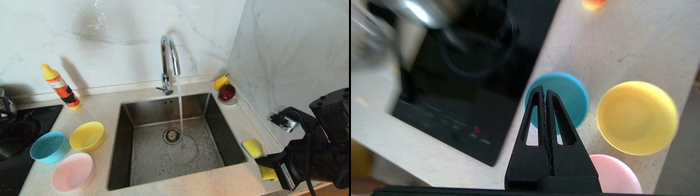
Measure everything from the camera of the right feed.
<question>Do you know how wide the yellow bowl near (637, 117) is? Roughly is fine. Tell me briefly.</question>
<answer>Approximately 125 mm.</answer>
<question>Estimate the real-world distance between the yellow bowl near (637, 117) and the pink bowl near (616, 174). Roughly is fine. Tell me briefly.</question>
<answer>About 111 mm, straight-line.</answer>
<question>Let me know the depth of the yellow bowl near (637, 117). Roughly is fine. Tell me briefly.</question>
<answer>325 mm.</answer>
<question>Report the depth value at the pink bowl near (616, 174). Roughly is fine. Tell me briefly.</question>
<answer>Depth: 307 mm.</answer>
